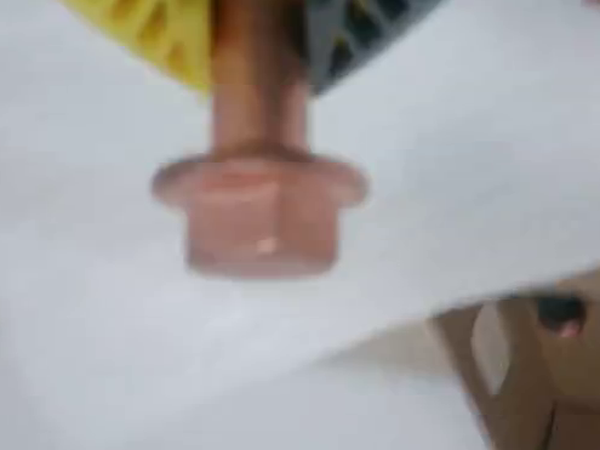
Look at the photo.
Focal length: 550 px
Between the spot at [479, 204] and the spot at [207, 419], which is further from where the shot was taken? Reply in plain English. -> The spot at [207, 419] is the more distant one.
